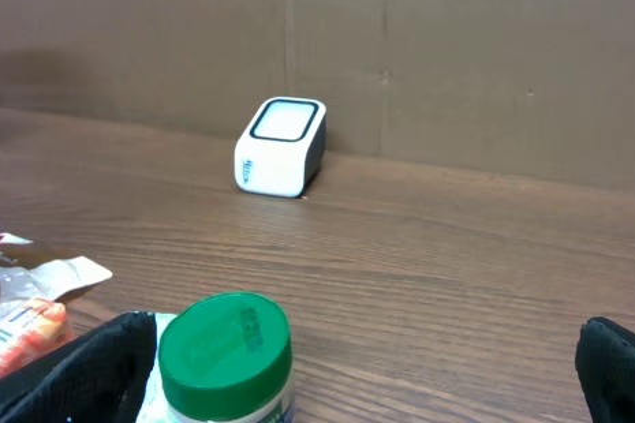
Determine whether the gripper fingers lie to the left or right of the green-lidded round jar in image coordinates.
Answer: Right.
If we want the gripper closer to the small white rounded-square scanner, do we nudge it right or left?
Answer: Left.
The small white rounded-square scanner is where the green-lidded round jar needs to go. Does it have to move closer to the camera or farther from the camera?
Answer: Farther.
